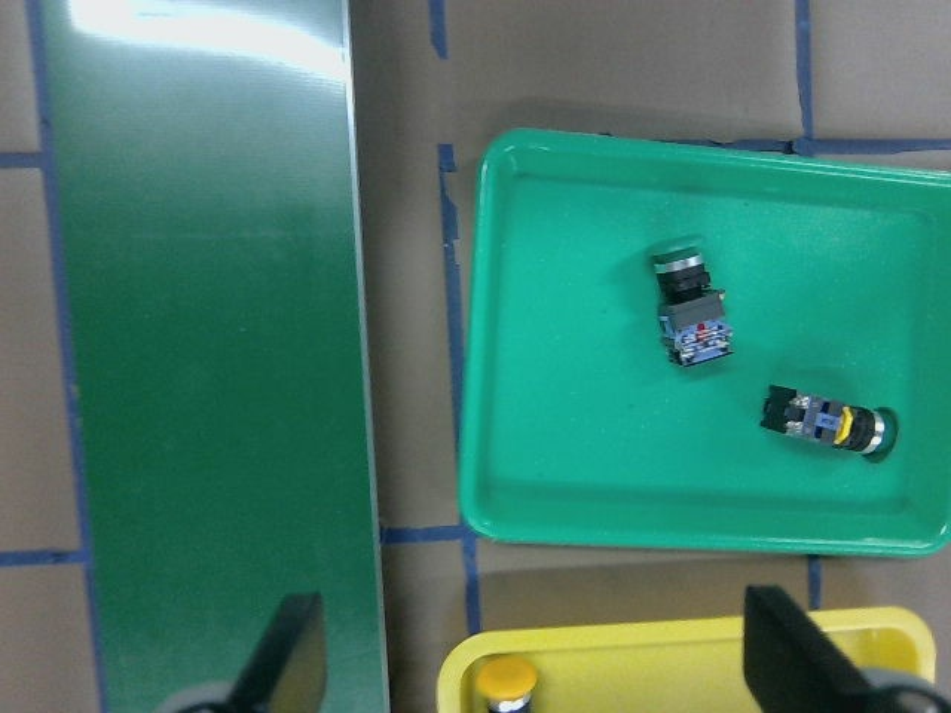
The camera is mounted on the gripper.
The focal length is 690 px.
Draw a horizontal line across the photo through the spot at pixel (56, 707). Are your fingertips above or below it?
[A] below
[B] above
[B]
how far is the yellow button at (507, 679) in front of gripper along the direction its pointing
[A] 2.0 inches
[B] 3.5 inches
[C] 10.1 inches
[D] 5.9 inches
[C]
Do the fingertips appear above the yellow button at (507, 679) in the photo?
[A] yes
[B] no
[A]
